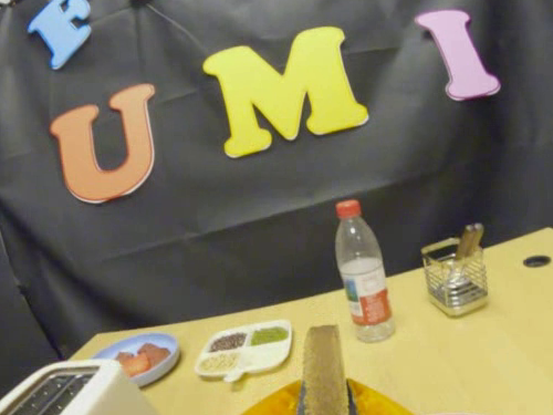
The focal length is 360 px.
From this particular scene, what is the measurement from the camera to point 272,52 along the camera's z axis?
0.844 meters

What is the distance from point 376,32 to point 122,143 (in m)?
0.746

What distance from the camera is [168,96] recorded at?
2.849ft

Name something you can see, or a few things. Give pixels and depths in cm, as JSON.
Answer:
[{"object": "light wooden tabletop", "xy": [510, 338], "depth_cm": 35.4}]

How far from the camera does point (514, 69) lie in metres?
0.761

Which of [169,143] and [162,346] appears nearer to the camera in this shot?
[162,346]

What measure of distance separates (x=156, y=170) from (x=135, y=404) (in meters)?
0.721

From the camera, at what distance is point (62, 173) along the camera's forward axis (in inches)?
33.57

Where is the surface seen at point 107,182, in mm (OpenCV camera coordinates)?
(-452, -79, 869)

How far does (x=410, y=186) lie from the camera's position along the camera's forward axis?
0.842m

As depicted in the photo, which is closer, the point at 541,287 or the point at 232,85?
the point at 541,287

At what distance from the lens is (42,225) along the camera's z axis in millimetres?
838

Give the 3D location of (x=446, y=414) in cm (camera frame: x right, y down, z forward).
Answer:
(14.1, 21.2, 23.7)

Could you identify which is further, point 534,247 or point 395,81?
point 395,81

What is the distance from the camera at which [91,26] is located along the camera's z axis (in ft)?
2.777

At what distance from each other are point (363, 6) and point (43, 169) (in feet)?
3.331

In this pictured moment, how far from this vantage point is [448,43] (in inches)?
30.77

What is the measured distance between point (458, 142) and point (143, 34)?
0.939 m
